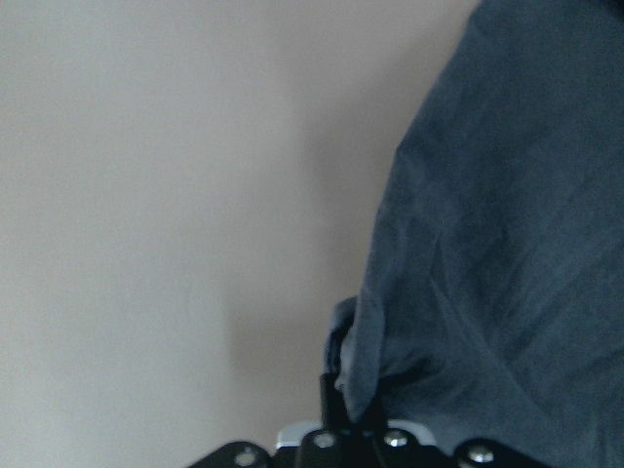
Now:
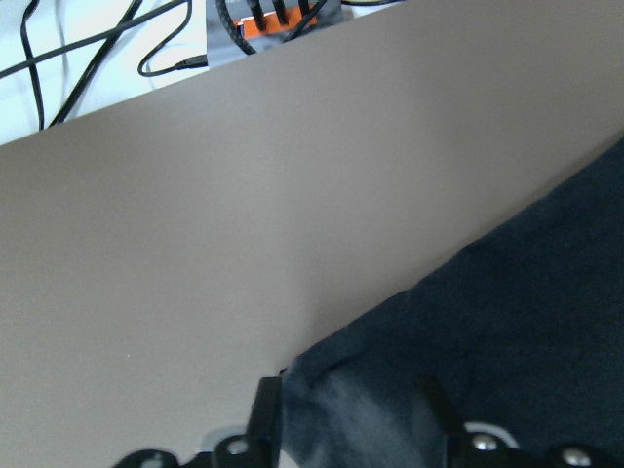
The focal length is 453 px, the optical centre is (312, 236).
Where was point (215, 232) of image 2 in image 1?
out of view
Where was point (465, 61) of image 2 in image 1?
out of view
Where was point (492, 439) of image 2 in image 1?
on the gripper
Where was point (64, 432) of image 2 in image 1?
out of view
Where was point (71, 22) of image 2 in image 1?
out of view
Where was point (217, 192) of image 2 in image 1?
out of view
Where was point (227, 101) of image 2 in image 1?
out of view
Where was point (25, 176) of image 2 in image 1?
out of view
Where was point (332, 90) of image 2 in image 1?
out of view
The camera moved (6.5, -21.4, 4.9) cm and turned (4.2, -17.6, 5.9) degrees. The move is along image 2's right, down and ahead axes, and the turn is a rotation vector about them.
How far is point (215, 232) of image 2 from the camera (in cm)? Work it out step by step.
In image 1: out of view, so can't triangulate
Depth by eye ≈ 22.6 cm
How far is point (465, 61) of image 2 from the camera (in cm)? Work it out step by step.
In image 1: out of view, so can't triangulate
Depth by eye ≈ 22.5 cm
